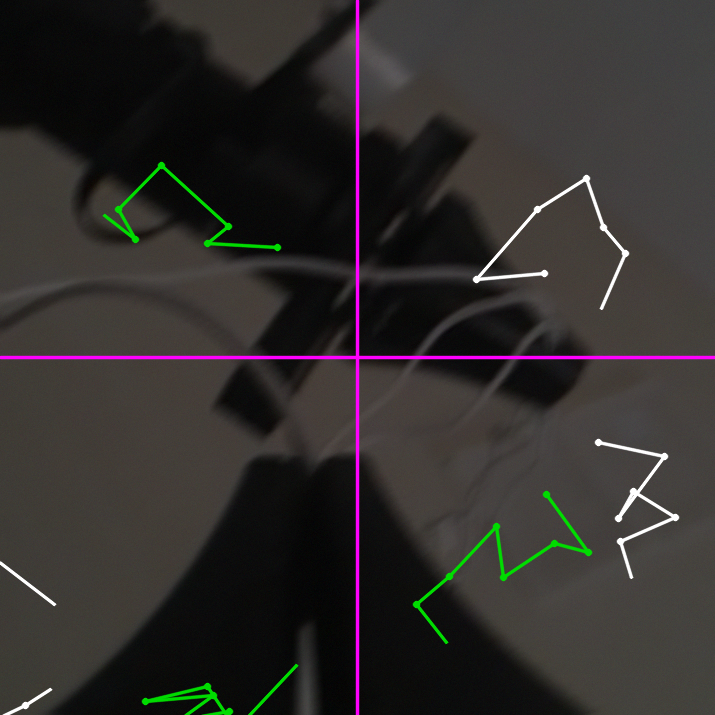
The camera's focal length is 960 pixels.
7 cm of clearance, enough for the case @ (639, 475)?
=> No
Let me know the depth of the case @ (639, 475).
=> About 69.4 cm
